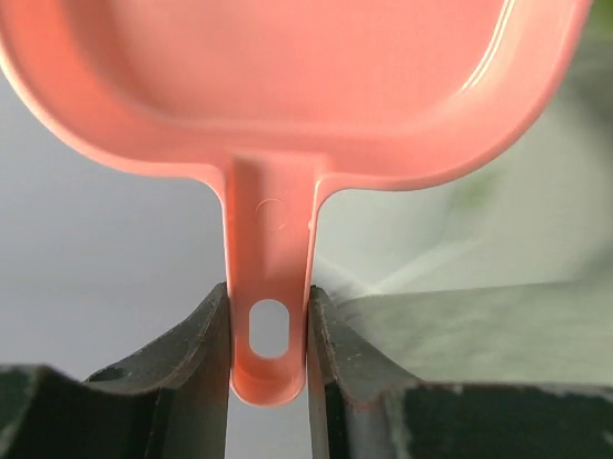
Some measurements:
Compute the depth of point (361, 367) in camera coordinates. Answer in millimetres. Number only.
81

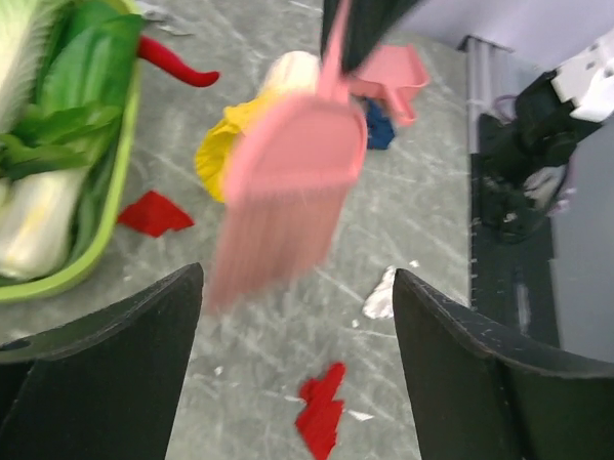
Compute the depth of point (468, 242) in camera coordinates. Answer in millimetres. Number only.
500

